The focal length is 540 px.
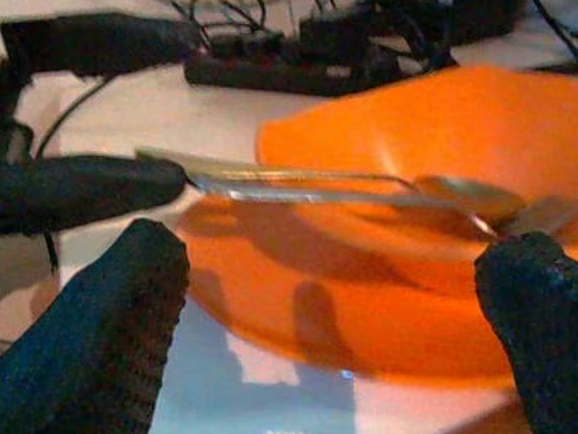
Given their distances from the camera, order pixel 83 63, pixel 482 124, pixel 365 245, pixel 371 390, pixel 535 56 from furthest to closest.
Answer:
1. pixel 535 56
2. pixel 482 124
3. pixel 83 63
4. pixel 371 390
5. pixel 365 245

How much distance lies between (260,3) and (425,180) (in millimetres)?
515

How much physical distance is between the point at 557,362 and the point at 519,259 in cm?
1.8

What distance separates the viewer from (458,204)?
0.787ft

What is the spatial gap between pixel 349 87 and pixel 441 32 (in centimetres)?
16.5

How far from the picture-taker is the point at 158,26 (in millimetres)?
218

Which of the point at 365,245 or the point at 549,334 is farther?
the point at 365,245

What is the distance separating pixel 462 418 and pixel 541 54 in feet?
1.481

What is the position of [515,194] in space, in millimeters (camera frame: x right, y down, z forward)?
(114, -12, 265)

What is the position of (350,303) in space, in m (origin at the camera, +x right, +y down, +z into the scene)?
(0.026, 0.036, 0.223)

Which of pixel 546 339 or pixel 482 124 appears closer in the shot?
pixel 546 339

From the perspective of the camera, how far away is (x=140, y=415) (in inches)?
3.11

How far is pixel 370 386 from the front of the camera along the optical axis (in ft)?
0.642

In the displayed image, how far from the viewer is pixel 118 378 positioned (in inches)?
2.75

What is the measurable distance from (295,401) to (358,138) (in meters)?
0.146

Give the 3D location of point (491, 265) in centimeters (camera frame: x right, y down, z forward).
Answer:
(3.7, 0.9, 9.6)

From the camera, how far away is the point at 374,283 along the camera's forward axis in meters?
0.232

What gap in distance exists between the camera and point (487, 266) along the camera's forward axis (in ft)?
0.318

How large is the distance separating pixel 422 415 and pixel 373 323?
4.0cm

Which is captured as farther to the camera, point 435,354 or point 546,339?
point 435,354

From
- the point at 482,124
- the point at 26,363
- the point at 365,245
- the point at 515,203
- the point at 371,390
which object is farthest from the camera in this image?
the point at 482,124

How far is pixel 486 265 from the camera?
9.7 centimetres

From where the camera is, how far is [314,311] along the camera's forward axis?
0.222 metres
